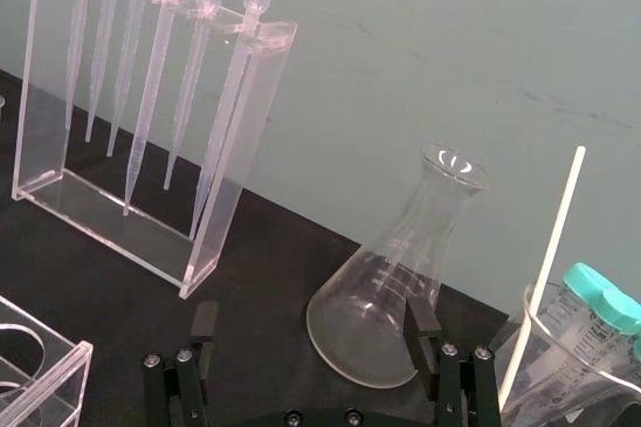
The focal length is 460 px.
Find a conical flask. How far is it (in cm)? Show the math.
Position in the image: (357, 311)
Endpoints: (346, 377), (435, 145)
Apparent size = sqrt((435 - 346)**2 + (377 - 145)**2) = 248 px
Actual size ~ 15.6 cm
Depth = focal length * actual size / apparent size = 460 * 15.6 / 248 = 28.9 cm
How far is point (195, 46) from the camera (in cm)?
26.0
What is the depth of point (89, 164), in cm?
41.1
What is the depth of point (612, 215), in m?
0.602
